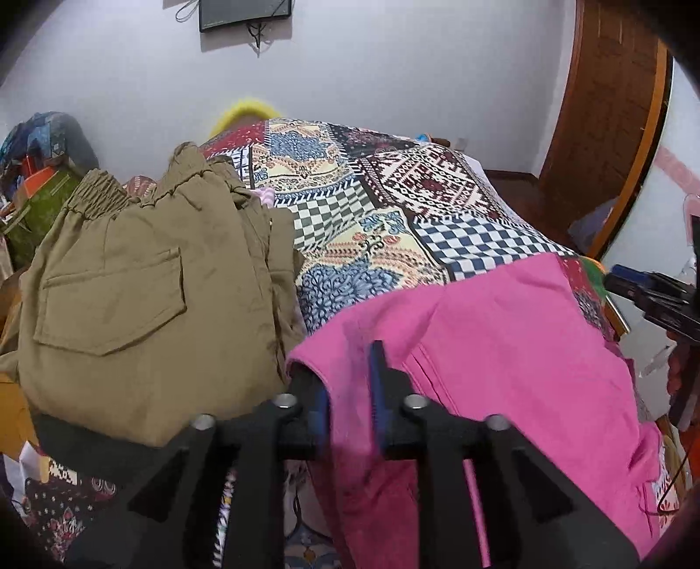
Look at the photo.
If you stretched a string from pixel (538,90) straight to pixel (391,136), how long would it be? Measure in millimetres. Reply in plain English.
The real-world distance between pixel (538,90) and pixel (391,136) is approximately 1766 mm.
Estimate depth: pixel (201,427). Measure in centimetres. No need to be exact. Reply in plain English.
The z-distance from the camera to pixel (201,427) is 6 cm.
